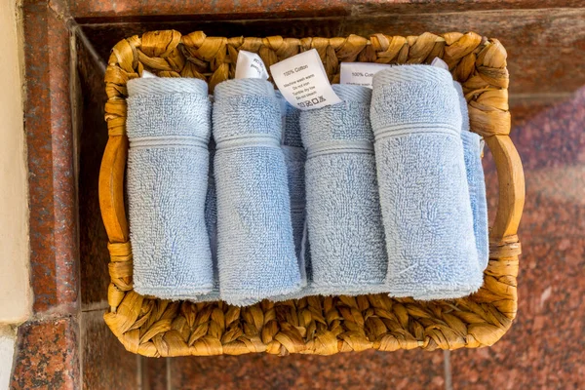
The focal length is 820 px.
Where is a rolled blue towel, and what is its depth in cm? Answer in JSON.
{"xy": [423, 184], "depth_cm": 52.8}
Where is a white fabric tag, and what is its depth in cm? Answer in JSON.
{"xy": [304, 81], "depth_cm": 55.6}
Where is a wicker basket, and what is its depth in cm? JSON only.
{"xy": [313, 311], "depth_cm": 63.0}
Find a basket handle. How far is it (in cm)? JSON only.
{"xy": [114, 188], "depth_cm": 56.2}
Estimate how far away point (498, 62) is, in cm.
58.4
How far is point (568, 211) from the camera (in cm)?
75.5
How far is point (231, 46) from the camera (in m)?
0.59
